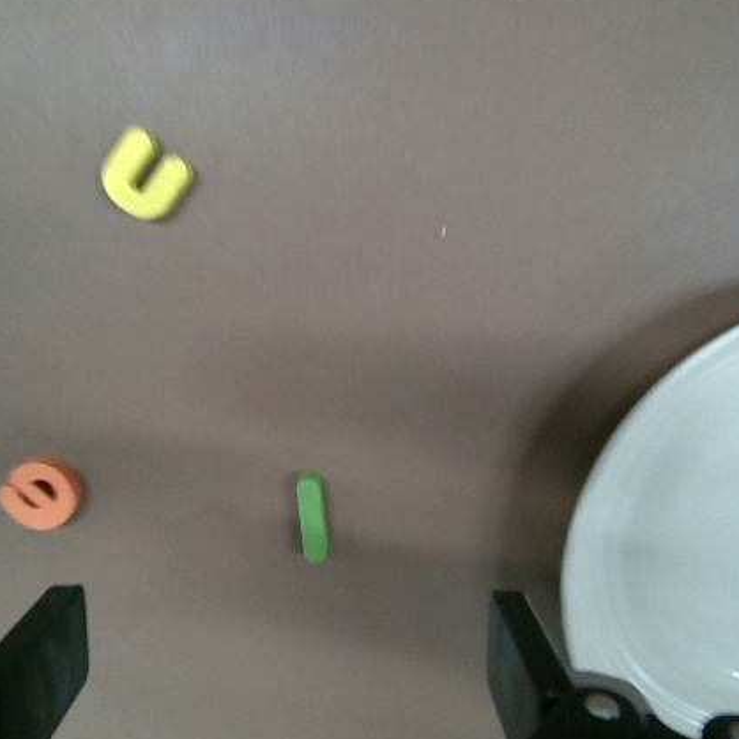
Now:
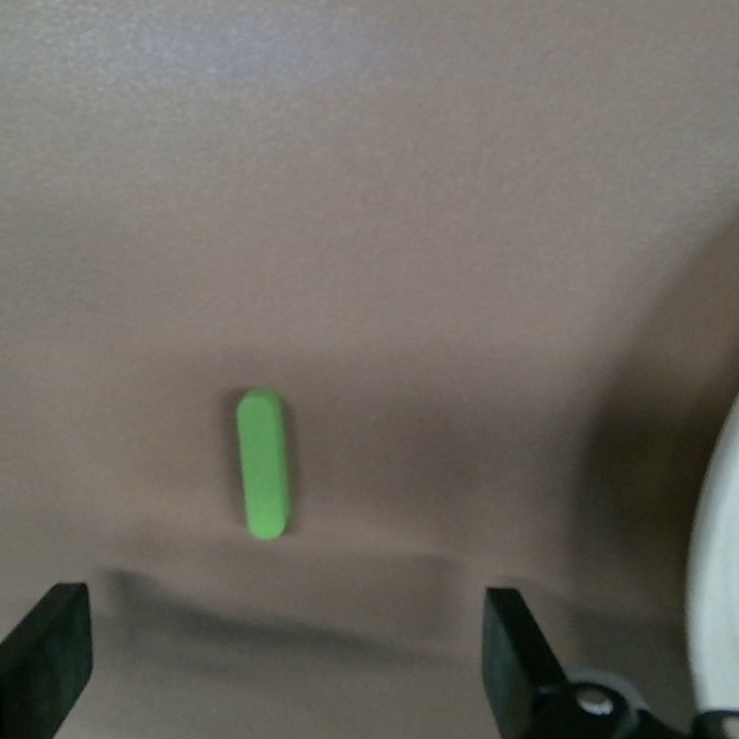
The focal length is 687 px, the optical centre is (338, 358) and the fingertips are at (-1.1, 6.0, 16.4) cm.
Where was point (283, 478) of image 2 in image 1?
[325, 525]
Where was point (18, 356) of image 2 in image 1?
[161, 455]
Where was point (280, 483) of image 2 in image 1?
[323, 528]
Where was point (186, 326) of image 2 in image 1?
[264, 435]
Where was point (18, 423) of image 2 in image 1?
[161, 496]
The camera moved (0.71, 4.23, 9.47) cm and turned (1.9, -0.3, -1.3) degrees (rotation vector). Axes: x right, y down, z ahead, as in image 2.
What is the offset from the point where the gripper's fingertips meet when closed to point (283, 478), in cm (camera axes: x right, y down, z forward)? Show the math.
Same point in image 1: (325, 525)
Lens distortion: small
Without the rotation = (325, 525) rotated by (-1.9, 0.3, 1.3) degrees = (324, 549)
Parallax in y = 549 - 478 = 71 px
Pixels from centre = 549 - 358 = 191 px
Depth = (focal length × move down - pixels from centre × move ahead) / parallax = (687 × 4.23 - 191 × 9.47) / 71 = (2906.01 - 1808.77) / 71 = 1097.24 / 71 = 15.5 cm
Right of the camera = (x - centre x) × depth / focal length = (283 - 338) × 15.5 / 687 = -1.2 cm
Down from the camera = (y - centre y) × depth / focal length = (478 - 358) × 15.5 / 687 = 2.7 cm
From the fingertips = (right, down, depth) - fingertips = (-1.2, 2.7, 15.5) - (-1.1, 6.0, 16.4) = (-0.1, -3.3, -0.9) cm
Is that point where the fingertips would close? no
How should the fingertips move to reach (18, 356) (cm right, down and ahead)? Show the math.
Same point in image 1: (161, 455)
Lens distortion: small
Without the rotation = (161, 455) rotated by (-1.9, 0.3, 1.3) degrees = (162, 474)
Parallax in x = 162 - 18 = 144 px
Pixels from centre = 162 - 338 = -176 px
Depth = (focal length × move right - pixels from centre × move ahead) / parallax = (687 × 0.71 - (-176) × 9.47) / 144 = (487.77 - (-1666.72)) / 144 = 2154.49 / 144 = 15.0 cm
Right of the camera = (x - centre x) × depth / focal length = (18 - 338) × 15.0 / 687 = -7.0 cm
Down from the camera = (y - centre y) × depth / focal length = (356 - 358) × 15.0 / 687 = 0.0 cm
From the fingertips = (right, down, depth) - fingertips = (-7.0, 0.0, 15.0) - (-1.1, 6.0, 16.4) = (-5.9, -6.0, -1.4) cm
Is that point where the fingertips would close? no
